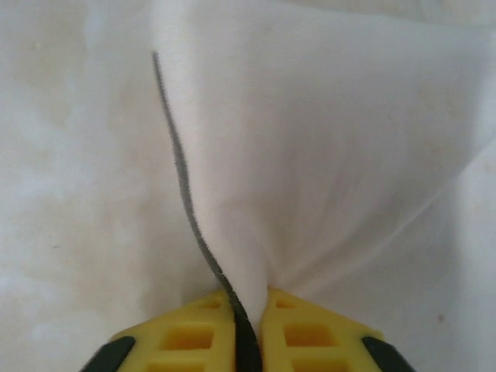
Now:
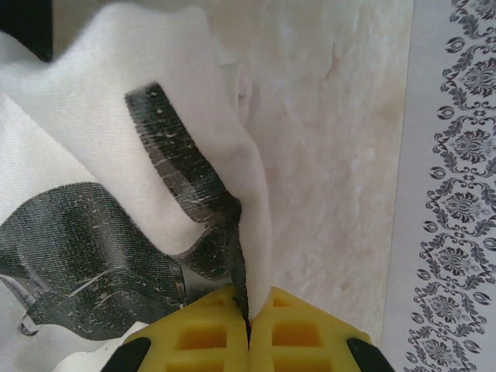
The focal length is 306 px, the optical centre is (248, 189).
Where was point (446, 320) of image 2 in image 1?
out of view
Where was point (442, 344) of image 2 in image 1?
out of view
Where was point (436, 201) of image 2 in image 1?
out of view
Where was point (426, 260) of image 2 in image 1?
out of view
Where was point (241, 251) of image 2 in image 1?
moved
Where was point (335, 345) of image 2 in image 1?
on the gripper
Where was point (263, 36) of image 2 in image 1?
out of view
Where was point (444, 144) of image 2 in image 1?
out of view
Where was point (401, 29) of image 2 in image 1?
out of view
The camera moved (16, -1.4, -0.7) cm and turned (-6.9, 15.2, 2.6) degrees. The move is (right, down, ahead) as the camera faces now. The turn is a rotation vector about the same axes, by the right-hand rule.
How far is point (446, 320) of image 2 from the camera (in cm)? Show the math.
Match in image 1: out of view, so can't triangulate
Depth ≈ 33.1 cm
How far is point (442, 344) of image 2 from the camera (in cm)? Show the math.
Match in image 1: out of view, so can't triangulate
Depth ≈ 34.1 cm
